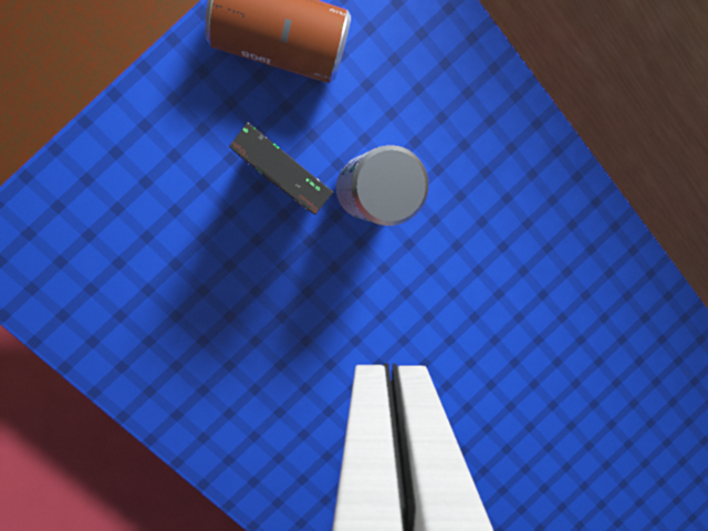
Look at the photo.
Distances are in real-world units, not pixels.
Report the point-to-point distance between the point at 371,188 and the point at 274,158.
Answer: 0.081 m
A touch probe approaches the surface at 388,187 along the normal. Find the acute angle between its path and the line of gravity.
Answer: 0 deg
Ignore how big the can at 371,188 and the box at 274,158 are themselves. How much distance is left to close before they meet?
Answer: 0.016 m
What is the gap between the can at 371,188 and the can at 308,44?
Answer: 0.075 m
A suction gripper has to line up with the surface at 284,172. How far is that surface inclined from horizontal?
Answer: 0 deg
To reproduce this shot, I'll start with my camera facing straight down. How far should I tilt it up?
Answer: 12 deg
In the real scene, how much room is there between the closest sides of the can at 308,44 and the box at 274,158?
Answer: 0.068 m
